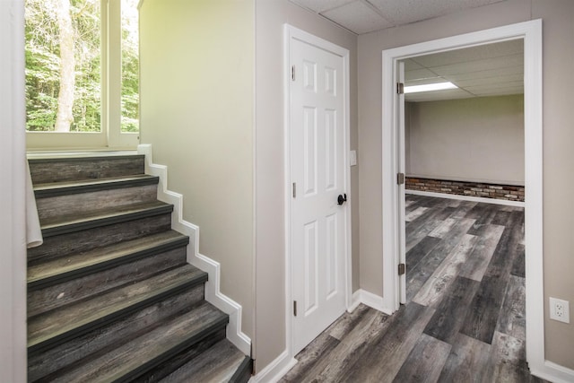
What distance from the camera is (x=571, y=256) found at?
1.77 metres

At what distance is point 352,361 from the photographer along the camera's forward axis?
202 centimetres

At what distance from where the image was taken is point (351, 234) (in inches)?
102

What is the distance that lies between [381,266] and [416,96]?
506 centimetres

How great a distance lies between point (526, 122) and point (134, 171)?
3.06m

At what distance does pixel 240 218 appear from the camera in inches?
72.7

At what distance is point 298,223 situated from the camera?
81.0 inches

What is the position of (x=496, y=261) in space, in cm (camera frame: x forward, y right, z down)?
(370, 256, 86)

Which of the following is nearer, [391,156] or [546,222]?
[546,222]

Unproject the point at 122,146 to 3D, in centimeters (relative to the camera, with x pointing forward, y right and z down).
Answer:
(361, -196, -53)

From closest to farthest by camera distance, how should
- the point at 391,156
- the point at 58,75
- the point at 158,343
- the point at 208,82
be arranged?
the point at 158,343, the point at 208,82, the point at 391,156, the point at 58,75

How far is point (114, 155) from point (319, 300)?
2.17m

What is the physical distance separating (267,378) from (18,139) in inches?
68.8

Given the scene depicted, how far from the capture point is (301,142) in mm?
2047

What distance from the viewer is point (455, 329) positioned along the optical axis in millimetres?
2367

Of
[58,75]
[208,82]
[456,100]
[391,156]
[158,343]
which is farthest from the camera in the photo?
[456,100]

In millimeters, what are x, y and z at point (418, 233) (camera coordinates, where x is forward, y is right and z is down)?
(4723, 2051, 658)

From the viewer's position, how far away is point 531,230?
1872mm

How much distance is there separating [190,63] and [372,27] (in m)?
1.43

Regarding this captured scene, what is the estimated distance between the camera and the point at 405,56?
233cm

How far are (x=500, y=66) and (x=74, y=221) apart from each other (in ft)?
15.0

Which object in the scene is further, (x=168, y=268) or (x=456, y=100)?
(x=456, y=100)
